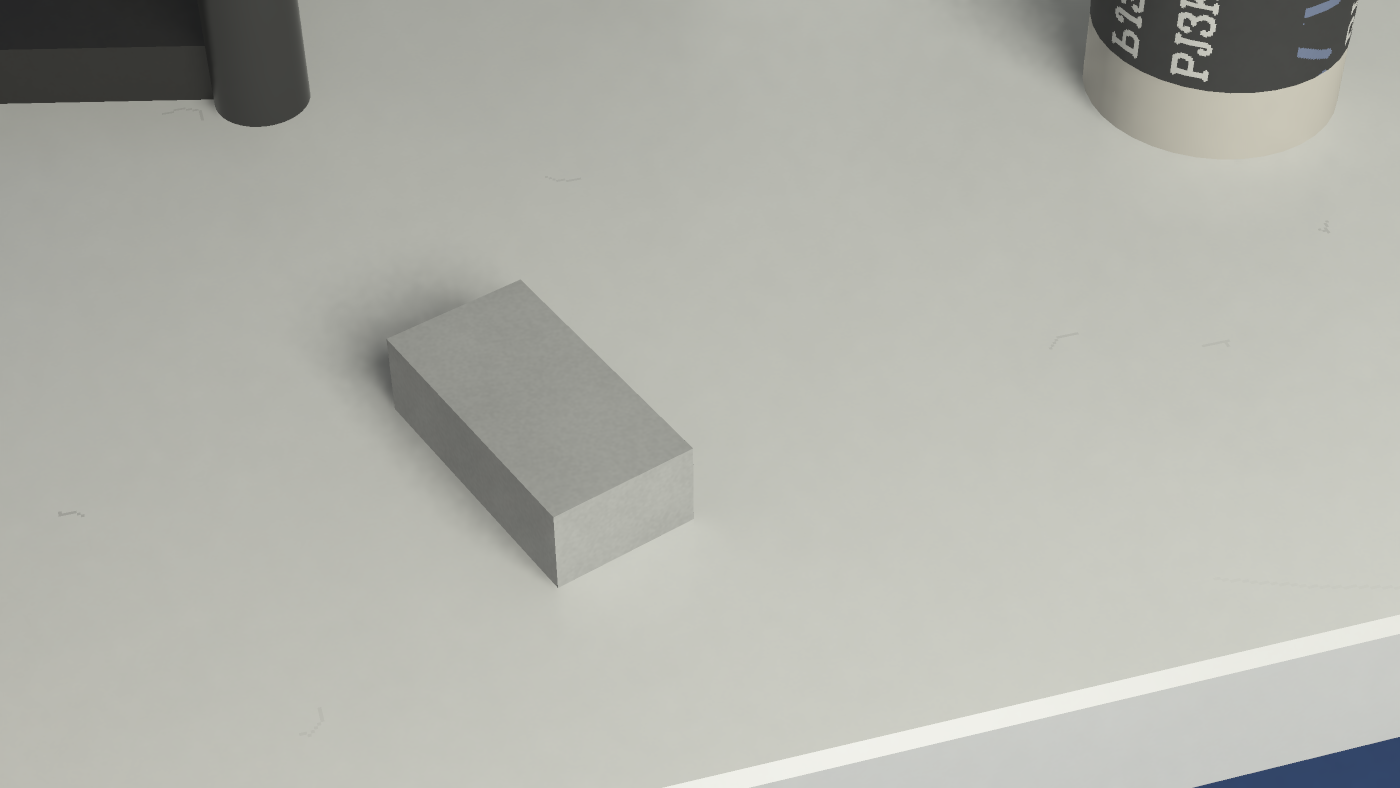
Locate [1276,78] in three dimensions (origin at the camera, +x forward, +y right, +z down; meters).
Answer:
(0.452, 0.104, -0.057)

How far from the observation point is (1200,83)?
45.3cm

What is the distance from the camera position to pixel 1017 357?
0.424 metres

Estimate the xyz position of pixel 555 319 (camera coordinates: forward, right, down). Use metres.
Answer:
(0.408, -0.023, -0.012)

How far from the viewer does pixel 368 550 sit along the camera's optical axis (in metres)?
0.392

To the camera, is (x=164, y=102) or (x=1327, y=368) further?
(x=164, y=102)

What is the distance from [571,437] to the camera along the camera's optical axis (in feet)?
1.272

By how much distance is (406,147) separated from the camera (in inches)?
18.42

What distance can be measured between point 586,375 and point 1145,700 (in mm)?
100

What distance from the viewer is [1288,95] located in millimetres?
456

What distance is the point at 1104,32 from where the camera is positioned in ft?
1.522

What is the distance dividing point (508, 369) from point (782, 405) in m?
0.047

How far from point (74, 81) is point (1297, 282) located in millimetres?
229

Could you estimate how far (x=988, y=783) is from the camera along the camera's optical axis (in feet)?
1.232

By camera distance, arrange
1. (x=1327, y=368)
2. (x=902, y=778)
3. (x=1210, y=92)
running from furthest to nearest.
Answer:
(x=1210, y=92) → (x=1327, y=368) → (x=902, y=778)

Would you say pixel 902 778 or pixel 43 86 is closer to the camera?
pixel 902 778

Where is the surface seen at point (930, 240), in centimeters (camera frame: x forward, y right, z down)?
(44.7, 4.1, -2.7)

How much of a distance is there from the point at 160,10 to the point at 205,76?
0.017 meters

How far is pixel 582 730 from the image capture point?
36.5 cm

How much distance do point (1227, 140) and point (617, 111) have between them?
0.113m

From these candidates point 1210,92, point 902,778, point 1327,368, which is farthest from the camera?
point 1210,92

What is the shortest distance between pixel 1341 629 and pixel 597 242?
147 millimetres
